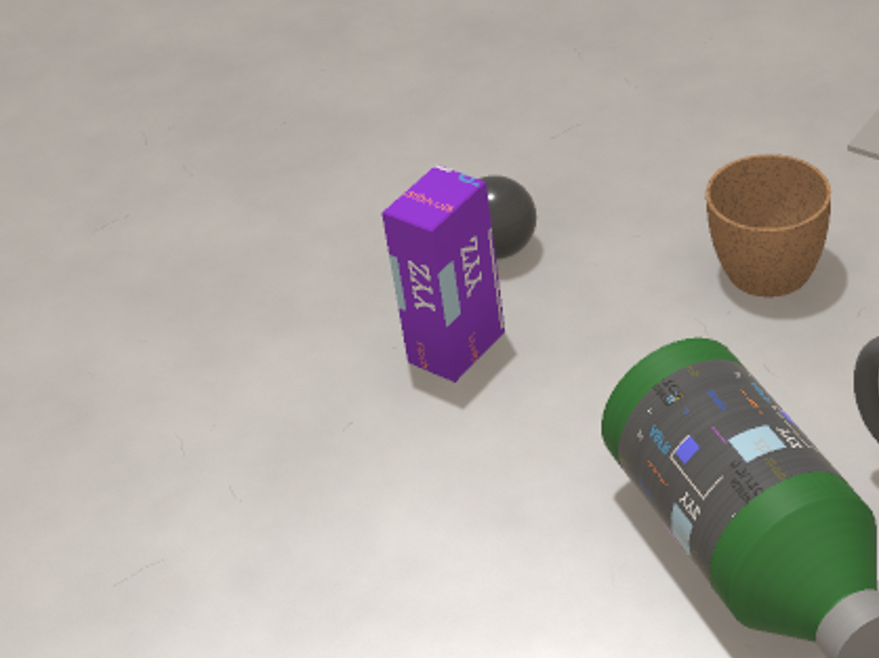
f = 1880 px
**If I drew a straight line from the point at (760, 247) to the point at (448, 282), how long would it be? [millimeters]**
140

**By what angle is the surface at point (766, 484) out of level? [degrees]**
11

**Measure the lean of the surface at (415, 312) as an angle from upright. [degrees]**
0

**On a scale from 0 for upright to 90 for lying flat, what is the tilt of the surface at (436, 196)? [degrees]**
90

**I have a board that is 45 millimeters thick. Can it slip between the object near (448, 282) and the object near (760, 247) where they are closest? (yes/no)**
Yes.

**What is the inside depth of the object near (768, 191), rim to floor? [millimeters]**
43

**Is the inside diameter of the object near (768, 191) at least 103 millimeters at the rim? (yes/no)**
No.

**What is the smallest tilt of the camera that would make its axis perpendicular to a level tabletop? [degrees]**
49

